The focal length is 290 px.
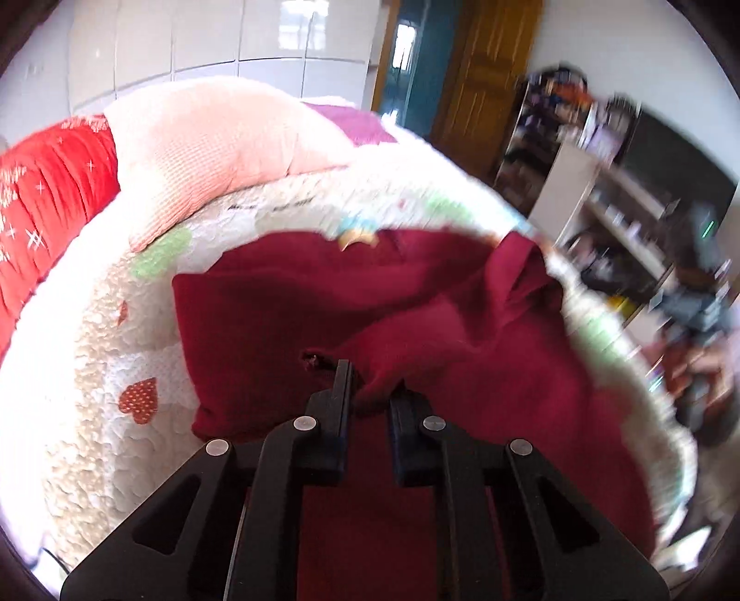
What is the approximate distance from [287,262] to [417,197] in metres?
0.276

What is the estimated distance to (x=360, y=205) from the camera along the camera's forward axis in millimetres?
399

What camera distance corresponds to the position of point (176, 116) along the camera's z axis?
26.0cm

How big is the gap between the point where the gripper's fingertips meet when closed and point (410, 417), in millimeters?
50

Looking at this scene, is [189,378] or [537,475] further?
[189,378]

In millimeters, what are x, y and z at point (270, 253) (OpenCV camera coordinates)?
(-92, -48, 264)

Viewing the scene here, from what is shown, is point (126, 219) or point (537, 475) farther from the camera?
point (126, 219)

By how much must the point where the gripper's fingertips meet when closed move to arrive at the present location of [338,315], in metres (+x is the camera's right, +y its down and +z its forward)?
(-0.023, -0.024, 0.104)

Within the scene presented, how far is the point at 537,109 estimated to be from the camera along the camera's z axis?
1.408 m

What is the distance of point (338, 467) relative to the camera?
0.216ft

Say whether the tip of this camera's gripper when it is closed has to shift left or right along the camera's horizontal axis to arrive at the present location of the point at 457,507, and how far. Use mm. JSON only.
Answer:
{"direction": "right", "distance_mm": 20}

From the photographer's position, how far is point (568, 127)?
124.4 centimetres

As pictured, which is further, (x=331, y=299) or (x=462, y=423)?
(x=331, y=299)

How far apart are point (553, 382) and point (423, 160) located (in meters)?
0.547

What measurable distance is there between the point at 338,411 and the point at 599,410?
0.300 m

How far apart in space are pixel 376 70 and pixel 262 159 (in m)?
2.359

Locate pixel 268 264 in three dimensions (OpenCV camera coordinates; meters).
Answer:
(-0.092, -0.036, 0.256)

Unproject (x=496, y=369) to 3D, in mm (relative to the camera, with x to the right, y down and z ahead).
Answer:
(119, 61, 237)

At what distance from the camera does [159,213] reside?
0.859ft

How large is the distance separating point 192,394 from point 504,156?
2.450 metres

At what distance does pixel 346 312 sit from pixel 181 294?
0.142 metres

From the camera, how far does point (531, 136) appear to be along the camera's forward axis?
156.3 centimetres

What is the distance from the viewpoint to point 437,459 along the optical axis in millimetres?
67

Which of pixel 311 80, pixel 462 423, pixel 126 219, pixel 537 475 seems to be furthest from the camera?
pixel 311 80

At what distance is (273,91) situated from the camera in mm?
365

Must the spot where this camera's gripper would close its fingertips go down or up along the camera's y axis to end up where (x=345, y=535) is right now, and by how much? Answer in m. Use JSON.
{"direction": "down", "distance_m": 0.103}

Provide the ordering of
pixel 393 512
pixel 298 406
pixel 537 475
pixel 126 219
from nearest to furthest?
pixel 537 475 → pixel 393 512 → pixel 298 406 → pixel 126 219
